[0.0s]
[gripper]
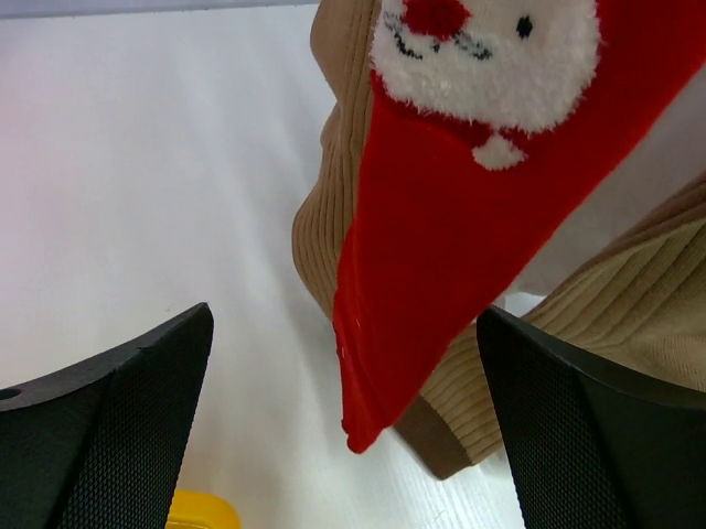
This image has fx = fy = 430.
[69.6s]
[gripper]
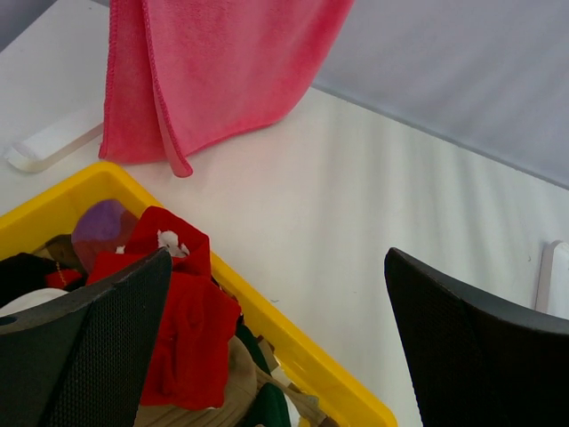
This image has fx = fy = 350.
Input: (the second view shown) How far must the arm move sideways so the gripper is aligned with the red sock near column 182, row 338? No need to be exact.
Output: left by 6 centimetres
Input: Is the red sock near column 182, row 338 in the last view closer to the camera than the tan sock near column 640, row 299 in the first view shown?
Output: no
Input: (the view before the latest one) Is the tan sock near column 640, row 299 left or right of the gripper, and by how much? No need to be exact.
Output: right by 10 centimetres
